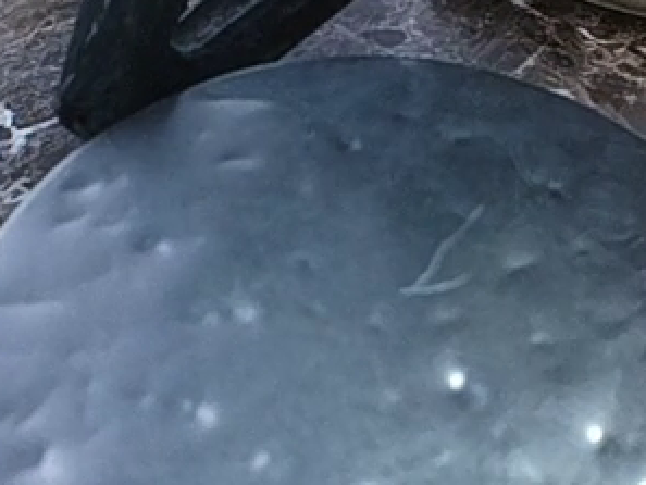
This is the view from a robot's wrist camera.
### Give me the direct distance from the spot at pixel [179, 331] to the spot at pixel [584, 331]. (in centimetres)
3.6 centimetres

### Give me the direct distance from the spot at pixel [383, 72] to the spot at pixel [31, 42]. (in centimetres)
21.4 centimetres

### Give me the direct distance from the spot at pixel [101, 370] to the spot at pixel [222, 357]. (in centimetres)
1.1 centimetres

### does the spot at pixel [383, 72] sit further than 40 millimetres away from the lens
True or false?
True

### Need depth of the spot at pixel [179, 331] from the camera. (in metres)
0.064 metres

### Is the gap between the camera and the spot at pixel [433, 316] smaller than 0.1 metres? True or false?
True

